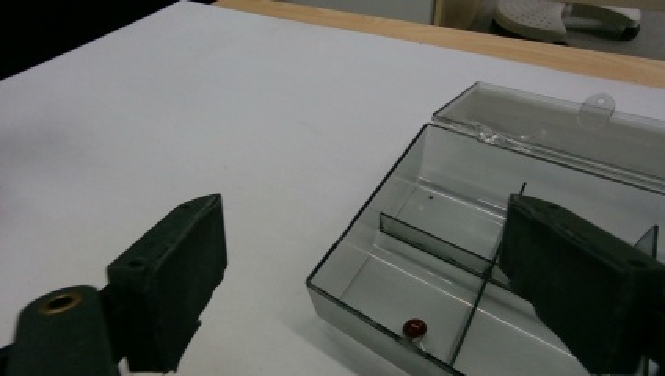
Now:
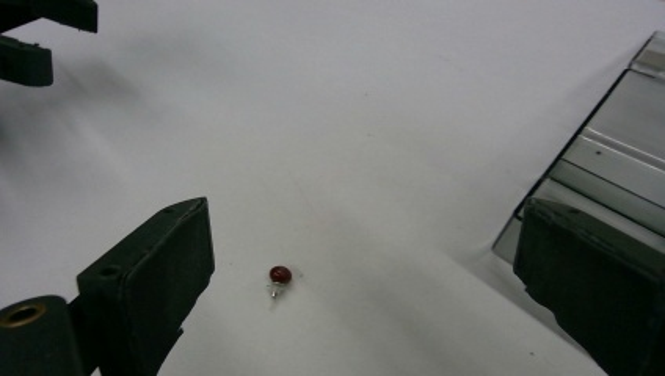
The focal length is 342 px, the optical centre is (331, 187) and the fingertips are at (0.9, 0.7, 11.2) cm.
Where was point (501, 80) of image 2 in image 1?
[349, 139]
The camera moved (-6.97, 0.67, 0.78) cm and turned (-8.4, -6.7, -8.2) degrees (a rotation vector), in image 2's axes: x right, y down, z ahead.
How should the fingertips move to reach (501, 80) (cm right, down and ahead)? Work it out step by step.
Match in image 1: (349, 139)
Lens distortion: small
Corrected for the turn = (349, 139) rotated by (8.4, 6.7, 8.2) degrees = (401, 92)
Parallax in x = 401 - 501 = -100 px
Pixels from centre = 401 - 331 = 70 px
Depth = (focal length × move right - pixels from centre × move ahead) / parallax = (342 × (-6.97) - 70 × 0.78) / (-100) = (-2383.74 - 54.6) / (-100) = -2438.34 / (-100) = 24.4 cm
Right of the camera = (x - centre x) × depth / focal length = (501 - 331) × 24.4 / 342 = 12.1 cm
Down from the camera = (y - centre y) × depth / focal length = (80 - 187) × 24.4 / 342 = -7.6 cm
Offset = (right, down, depth) - fingertips = (12.1, -7.6, 24.4) - (0.9, 0.7, 11.2) = (11.2, -8.3, 13.2) cm
Would the fingertips close on that exact spot? no
